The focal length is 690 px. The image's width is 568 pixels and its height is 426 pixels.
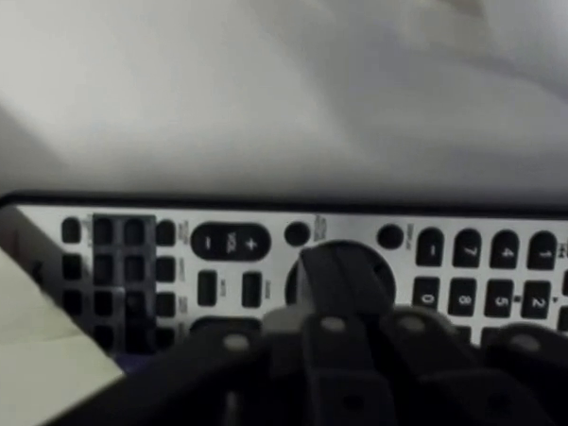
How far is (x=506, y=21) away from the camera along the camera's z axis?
89mm

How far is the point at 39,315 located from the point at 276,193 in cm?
7.4

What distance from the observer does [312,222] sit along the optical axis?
0.185 meters

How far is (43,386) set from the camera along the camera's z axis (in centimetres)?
17.3

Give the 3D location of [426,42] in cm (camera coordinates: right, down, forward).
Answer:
(3.8, -4.6, 19.5)

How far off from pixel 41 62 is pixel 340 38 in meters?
0.083

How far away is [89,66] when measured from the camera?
0.615ft

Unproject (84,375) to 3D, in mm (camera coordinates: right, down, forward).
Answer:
(-51, 42, 173)

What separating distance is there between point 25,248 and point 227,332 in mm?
83

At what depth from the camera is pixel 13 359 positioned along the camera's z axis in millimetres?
172

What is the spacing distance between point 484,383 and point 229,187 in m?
0.107

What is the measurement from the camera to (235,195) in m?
0.198

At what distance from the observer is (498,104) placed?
0.201 metres

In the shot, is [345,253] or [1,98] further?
[1,98]

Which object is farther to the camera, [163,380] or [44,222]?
[44,222]

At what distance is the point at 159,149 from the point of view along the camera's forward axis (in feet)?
0.636

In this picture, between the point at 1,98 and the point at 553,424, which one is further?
the point at 1,98

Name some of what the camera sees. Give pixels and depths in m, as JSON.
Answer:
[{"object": "grey remote", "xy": [481, 276], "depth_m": 0.196}]
